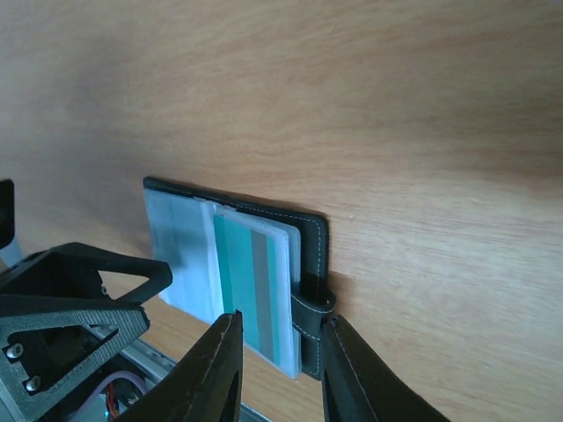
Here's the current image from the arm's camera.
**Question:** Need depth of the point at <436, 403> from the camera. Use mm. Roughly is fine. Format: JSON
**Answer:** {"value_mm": 163}

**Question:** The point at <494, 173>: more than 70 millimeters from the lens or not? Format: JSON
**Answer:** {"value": true}

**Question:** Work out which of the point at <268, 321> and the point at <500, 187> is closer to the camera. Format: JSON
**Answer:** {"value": "point at <500, 187>"}

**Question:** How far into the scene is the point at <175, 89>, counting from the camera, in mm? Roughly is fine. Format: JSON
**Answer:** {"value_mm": 211}

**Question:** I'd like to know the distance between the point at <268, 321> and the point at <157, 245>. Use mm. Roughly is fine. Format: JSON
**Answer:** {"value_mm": 109}

